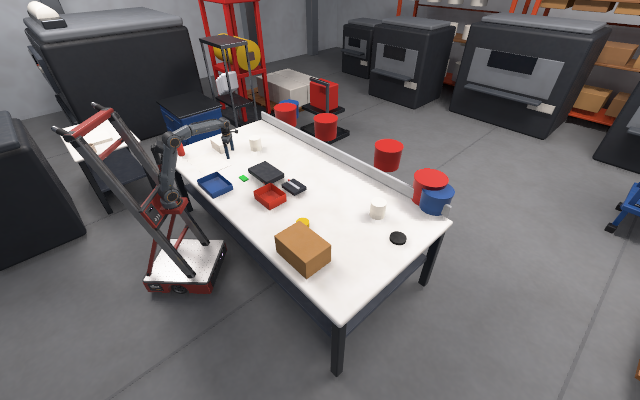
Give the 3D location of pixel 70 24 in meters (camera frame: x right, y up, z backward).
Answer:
(-3.365, 2.367, -4.141)

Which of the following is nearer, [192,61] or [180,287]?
[180,287]

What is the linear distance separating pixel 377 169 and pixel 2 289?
3.601m

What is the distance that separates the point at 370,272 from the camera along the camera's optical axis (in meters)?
1.977

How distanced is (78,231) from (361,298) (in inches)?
125.29

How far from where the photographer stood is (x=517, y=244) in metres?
3.207

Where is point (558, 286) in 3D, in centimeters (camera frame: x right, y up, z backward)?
(217.4, -78.8, -279.9)

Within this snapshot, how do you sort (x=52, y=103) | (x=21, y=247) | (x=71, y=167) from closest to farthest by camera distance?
(x=21, y=247), (x=71, y=167), (x=52, y=103)

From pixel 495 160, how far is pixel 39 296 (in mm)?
5585

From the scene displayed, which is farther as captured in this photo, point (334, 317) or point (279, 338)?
point (279, 338)

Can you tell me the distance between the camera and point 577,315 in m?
2.574

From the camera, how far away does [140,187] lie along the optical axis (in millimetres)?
4060

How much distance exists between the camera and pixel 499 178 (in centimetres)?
414.9

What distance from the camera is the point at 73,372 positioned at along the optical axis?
7.398 ft

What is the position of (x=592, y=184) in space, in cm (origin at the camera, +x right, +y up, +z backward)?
(357.1, 20.3, -402.3)

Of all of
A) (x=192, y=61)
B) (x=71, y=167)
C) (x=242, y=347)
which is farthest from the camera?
(x=192, y=61)

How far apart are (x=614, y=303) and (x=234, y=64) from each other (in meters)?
5.312

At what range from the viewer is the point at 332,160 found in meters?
3.060

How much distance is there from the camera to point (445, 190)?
92.67 inches

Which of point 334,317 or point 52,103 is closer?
point 334,317

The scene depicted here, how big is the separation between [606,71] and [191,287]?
7.798 metres

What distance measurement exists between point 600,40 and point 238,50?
204.63 inches

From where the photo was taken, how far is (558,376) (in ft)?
7.233
